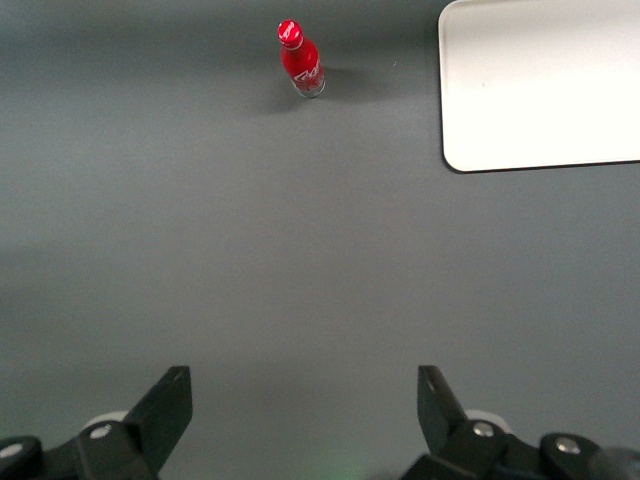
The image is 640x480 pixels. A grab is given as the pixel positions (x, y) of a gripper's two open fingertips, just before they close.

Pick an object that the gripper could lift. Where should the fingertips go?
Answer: [[266, 49], [321, 50]]

